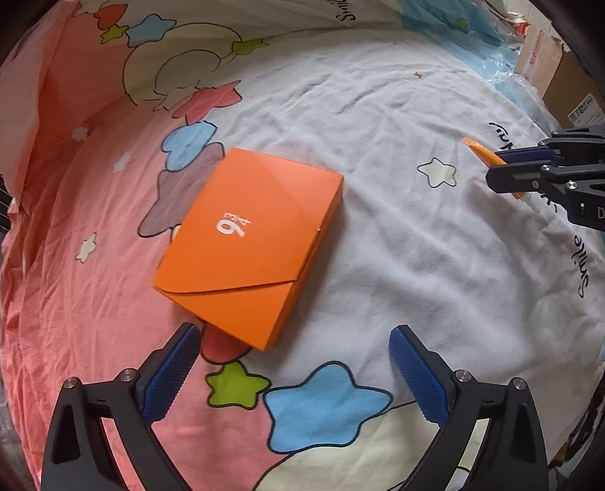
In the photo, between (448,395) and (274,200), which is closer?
(448,395)

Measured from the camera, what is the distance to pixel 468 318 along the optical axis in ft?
0.358

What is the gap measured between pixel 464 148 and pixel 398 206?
9.9cm

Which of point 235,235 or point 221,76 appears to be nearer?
point 235,235

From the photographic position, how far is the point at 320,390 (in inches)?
4.20

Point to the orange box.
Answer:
(250,246)

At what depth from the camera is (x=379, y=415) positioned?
0.099 metres

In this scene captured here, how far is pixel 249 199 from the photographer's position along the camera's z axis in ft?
0.410

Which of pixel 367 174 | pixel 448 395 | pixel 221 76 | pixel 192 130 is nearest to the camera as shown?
pixel 448 395

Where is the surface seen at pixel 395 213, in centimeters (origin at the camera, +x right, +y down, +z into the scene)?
(5.8, -2.0, 13.7)

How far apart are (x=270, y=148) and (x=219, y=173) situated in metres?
0.052

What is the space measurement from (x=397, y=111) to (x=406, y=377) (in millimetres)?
203

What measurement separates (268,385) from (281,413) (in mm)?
18

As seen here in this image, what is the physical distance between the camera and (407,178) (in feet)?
0.483

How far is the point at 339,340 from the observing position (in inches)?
4.53

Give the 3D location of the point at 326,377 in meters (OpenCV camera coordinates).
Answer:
(0.013, 0.068, 0.109)

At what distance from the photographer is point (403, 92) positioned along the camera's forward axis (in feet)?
0.605

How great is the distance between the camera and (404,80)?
0.193 metres
